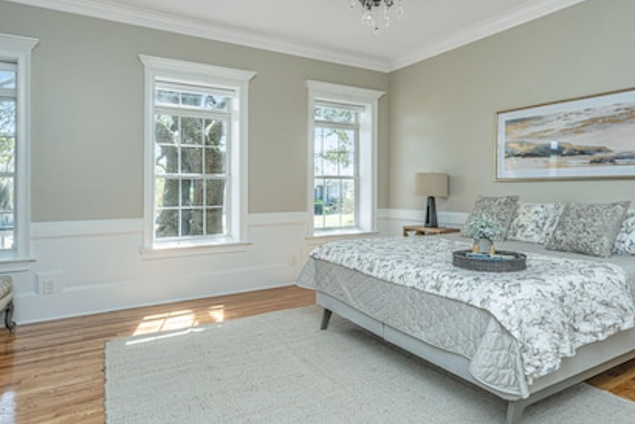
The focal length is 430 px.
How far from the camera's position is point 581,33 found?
337 cm

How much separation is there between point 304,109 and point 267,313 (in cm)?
243

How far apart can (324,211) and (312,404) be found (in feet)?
10.7

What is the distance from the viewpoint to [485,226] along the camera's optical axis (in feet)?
8.05

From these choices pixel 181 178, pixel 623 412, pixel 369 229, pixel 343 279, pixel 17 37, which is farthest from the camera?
pixel 369 229

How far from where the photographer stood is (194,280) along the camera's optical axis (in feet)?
15.0

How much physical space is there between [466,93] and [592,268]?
2739 mm

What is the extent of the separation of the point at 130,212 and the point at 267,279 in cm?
160

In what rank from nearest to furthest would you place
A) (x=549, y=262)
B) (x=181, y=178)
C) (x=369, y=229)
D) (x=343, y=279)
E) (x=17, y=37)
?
(x=549, y=262) < (x=343, y=279) < (x=17, y=37) < (x=181, y=178) < (x=369, y=229)

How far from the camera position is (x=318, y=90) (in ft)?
16.8

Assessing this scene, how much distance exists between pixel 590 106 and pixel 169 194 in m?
4.03

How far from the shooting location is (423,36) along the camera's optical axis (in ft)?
15.0

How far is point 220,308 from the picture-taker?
420cm

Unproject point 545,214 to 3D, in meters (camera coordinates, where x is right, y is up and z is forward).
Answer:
(1.96, -0.01, 3.50)

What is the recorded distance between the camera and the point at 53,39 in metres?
3.85

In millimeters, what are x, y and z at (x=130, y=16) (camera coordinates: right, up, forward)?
(-1756, 1873, 4106)

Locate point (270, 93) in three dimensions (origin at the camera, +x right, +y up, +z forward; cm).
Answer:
(-52, 136, 485)

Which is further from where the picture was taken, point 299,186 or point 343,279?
point 299,186

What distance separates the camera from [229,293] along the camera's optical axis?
475cm

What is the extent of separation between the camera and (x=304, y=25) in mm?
4358

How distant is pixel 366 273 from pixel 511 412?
3.88 ft

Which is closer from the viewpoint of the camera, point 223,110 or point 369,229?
point 223,110

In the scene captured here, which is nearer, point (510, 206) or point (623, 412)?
point (623, 412)
